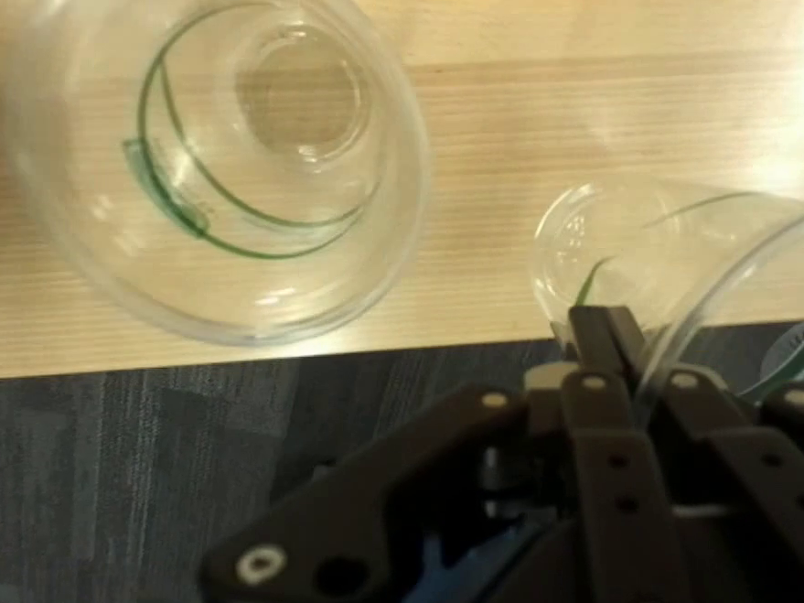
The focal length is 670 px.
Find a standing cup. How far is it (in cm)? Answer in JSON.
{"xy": [216, 174], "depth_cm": 28.3}
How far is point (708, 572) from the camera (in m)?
0.084
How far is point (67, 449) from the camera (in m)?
1.255
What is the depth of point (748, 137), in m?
0.295
